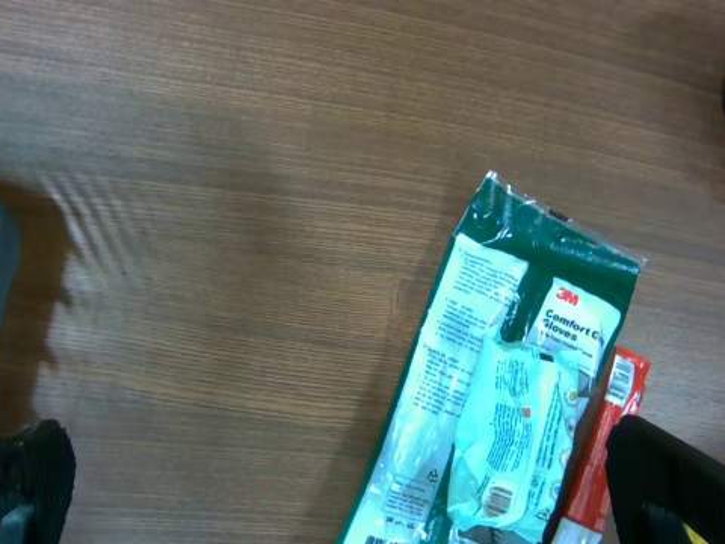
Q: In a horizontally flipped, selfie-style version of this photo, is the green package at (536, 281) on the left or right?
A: Left.
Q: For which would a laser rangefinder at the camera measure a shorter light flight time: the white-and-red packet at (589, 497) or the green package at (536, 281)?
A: The white-and-red packet.
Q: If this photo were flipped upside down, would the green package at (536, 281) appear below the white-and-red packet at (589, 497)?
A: Yes.
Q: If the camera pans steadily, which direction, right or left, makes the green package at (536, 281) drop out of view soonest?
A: Left.
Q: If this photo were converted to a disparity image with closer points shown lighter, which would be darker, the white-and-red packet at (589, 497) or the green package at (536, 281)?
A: The green package.
